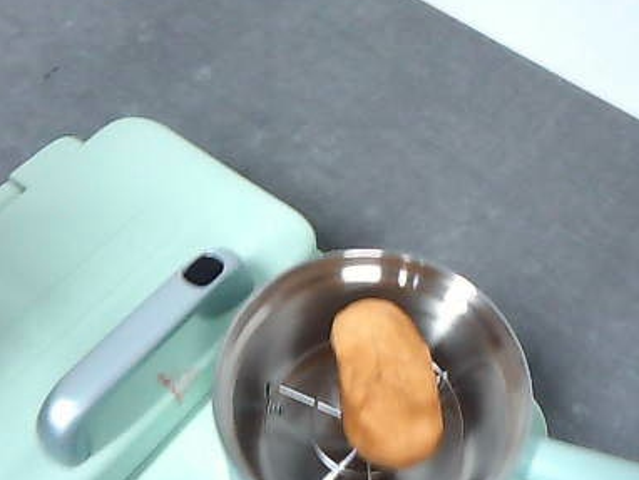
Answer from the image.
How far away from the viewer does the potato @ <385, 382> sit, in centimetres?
36.9cm
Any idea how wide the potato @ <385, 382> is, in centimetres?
4.8cm
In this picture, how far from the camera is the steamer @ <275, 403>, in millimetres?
406mm
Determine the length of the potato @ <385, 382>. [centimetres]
8.9cm
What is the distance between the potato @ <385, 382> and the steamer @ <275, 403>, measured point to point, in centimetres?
7.1cm
